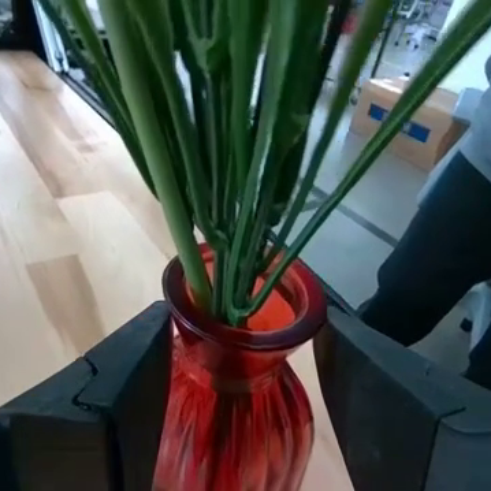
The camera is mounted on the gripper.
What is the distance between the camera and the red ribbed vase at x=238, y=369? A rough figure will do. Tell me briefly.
It's about 9 cm away.
